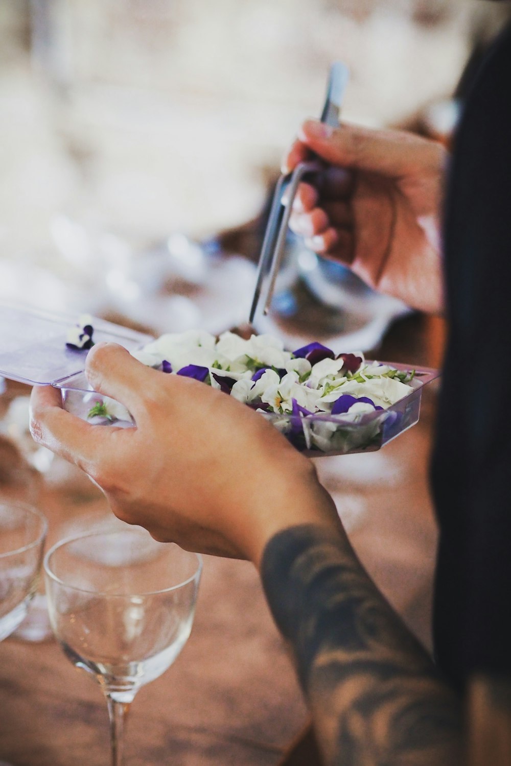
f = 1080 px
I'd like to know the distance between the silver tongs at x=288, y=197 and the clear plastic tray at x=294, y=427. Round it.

20 cm

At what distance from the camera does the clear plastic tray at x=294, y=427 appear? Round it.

46 cm

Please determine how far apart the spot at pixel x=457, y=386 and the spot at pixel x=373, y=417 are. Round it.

13 cm

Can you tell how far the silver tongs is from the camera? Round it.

61 cm

